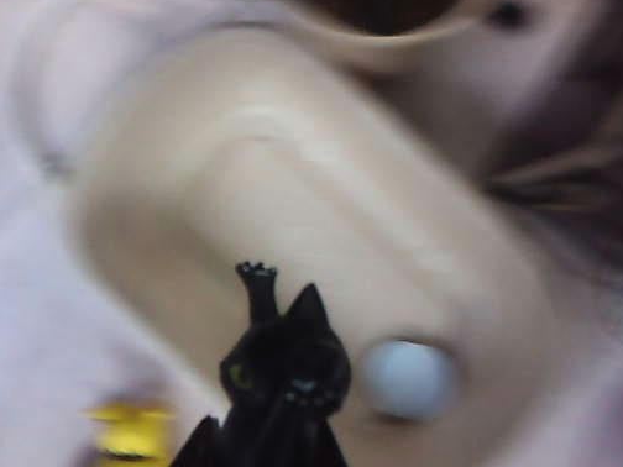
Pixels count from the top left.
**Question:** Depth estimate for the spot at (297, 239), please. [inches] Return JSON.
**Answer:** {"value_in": 9.6}

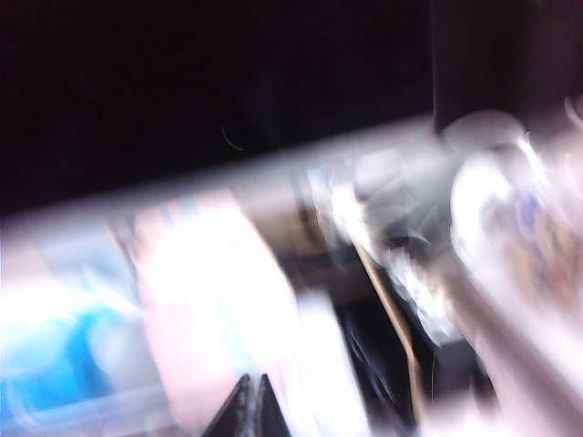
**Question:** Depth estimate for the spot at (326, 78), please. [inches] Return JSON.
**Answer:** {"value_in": 10.9}

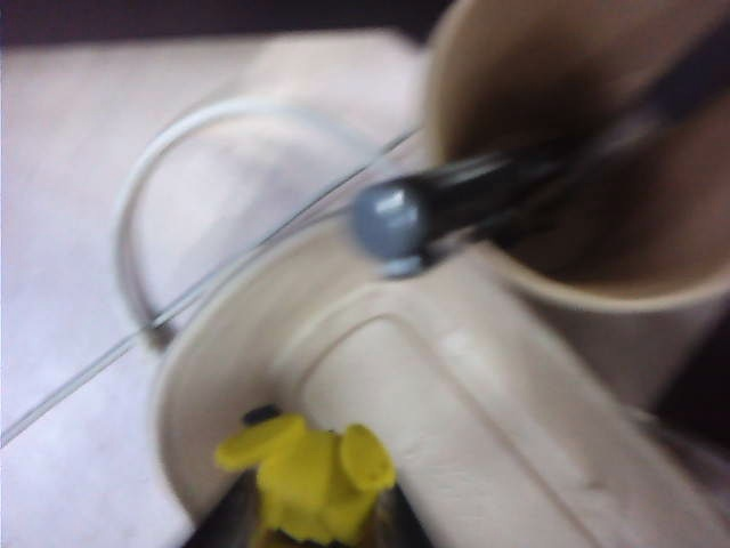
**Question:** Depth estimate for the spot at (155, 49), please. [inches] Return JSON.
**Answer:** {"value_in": 8.2}

